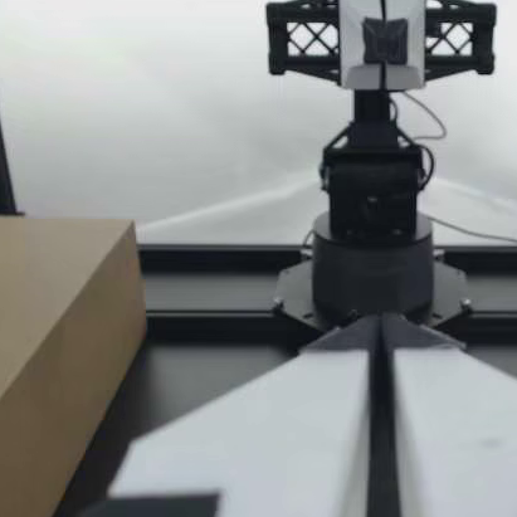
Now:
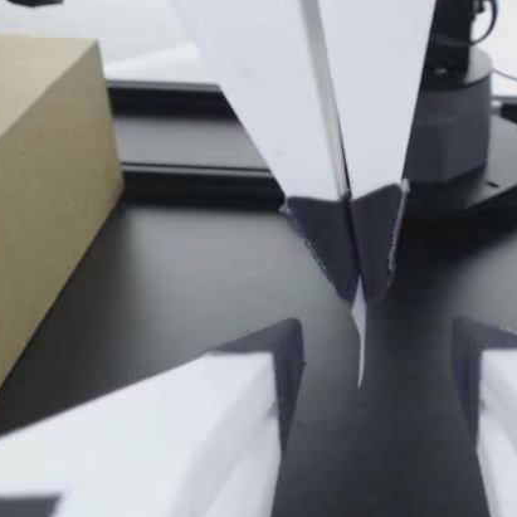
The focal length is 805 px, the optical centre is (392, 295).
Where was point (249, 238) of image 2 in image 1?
[250, 365]
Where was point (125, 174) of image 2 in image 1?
[149, 320]
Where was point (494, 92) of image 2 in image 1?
[436, 242]
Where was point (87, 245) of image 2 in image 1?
[122, 376]
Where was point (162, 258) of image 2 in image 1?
[183, 383]
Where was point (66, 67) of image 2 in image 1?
[112, 241]
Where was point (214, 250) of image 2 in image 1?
[223, 376]
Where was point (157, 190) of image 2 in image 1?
[173, 331]
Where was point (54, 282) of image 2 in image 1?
[102, 404]
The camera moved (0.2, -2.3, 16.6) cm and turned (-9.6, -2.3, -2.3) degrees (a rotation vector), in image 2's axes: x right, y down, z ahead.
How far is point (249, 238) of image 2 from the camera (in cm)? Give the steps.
In image 1: (250, 365)
Lens distortion: small
Corrected for the turn = (250, 365) rotated by (9.6, 2.3, 2.3) degrees = (283, 225)
Disparity in x = 283 - 249 = 34 px
Pixels from centre = 283 - 392 = -109 px
Depth = (focal length * move right - pixels from centre * move ahead) / disparity = (805 * 0.2 - (-109) * 16.6) / 34 = (161 - (-1809.4)) / 34 = 1970.4 / 34 = 58.0 cm
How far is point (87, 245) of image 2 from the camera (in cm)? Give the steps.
In image 1: (122, 376)
Lens distortion: small
Corrected for the turn = (122, 376) rotated by (9.6, 2.3, 2.3) degrees = (158, 231)
Disparity in x = 158 - 87 = 71 px
Pixels from centre = 158 - 392 = -234 px
Depth = (focal length * move right - pixels from centre * move ahead) / disparity = (805 * 0.2 - (-234) * 16.6) / 71 = (161 - (-3884.4)) / 71 = 4045.4 / 71 = 57.0 cm
